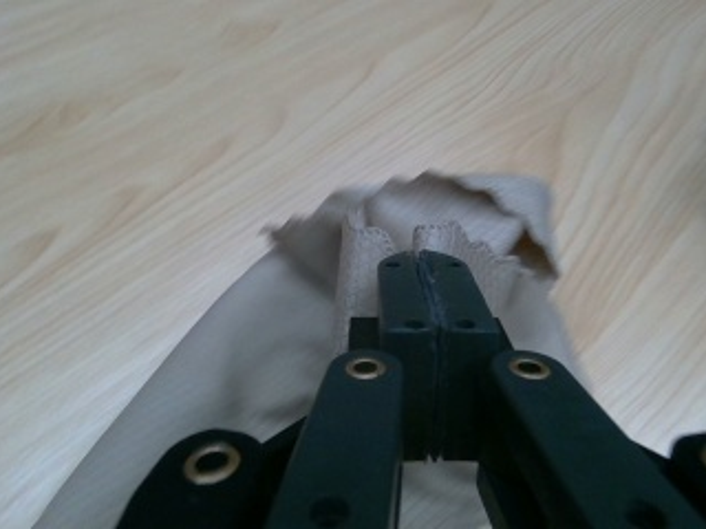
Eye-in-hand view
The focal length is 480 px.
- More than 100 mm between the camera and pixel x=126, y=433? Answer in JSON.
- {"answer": true}
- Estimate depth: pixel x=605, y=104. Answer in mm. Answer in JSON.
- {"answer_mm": 271}
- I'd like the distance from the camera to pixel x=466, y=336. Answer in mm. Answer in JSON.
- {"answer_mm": 77}
